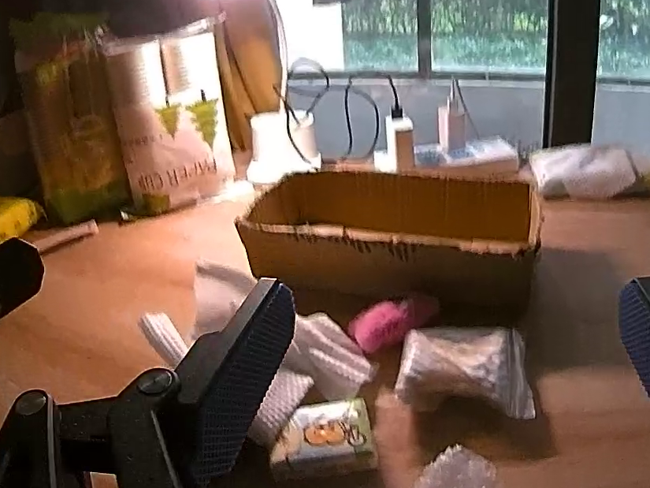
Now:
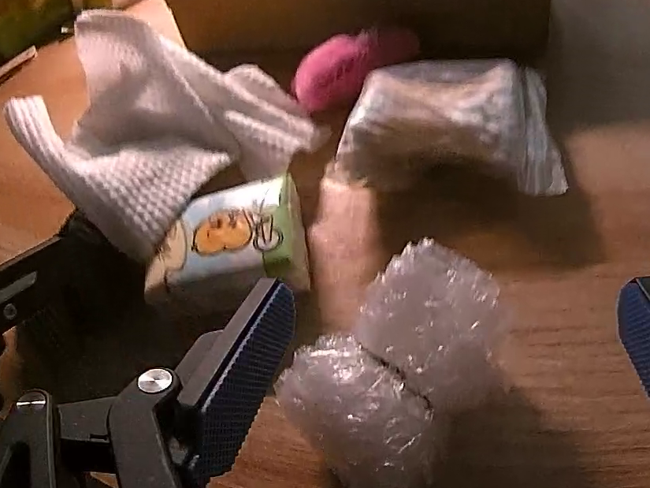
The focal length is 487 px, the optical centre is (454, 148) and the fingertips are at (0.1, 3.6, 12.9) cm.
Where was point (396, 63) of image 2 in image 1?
[427, 325]
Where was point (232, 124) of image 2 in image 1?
[315, 358]
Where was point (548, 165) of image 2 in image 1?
[524, 400]
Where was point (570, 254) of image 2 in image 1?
[535, 451]
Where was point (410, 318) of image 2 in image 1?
[450, 483]
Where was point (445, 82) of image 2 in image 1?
[461, 345]
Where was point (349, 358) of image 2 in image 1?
out of view
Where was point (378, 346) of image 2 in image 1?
out of view
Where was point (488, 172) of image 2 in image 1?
[487, 403]
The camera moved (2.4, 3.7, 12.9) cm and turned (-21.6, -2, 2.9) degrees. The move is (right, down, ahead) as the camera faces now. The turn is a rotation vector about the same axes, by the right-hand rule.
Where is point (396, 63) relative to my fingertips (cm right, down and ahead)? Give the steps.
Match in image 1: (427, 325)
Lens distortion: too large to triangulate
Estimated depth ≈ 25.0 cm
Right of the camera = (x − centre x) × depth ÷ focal length = (396 − 454) × 25.0 ÷ 487 = -3.0 cm
Down from the camera = (y − centre y) × depth ÷ focal length = (63 − 148) × 25.0 ÷ 487 = -4.4 cm
Offset = (right, down, depth) − fingertips = (-3.0, -4.4, 25.0) − (0.1, 3.6, 12.9) = (-3.1, -8.0, 12.1) cm
Would the fingertips close on that exact spot? no
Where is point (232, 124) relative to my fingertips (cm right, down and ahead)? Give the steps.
Match in image 1: (315, 358)
Lens distortion: large, but it mostly cancels out here
With the camera's turn undone = (315, 358) rotated by (21.6, 2, -2.9) degrees = (349, 167)
Parallax in x = 349 − 232 = 117 px
Pixels from centre = 349 − 454 = -105 px
Depth = (focal length × move right − pixels from centre × move ahead) ÷ parallax = (487 × 2.4 − (-105) × 12.9) ÷ 117 = (1168.8 − (-1354.5)) ÷ 117 = 2523.3 ÷ 117 = 21.6 cm
Right of the camera ≈ -10.6 cm
Down from the camera ≈ -1.2 cm
Offset = (right, down, depth) − fingertips = (-10.6, -1.2, 21.6) − (0.1, 3.6, 12.9) = (-10.7, -4.8, 8.7) cm
Would the fingertips close on that exact spot? no
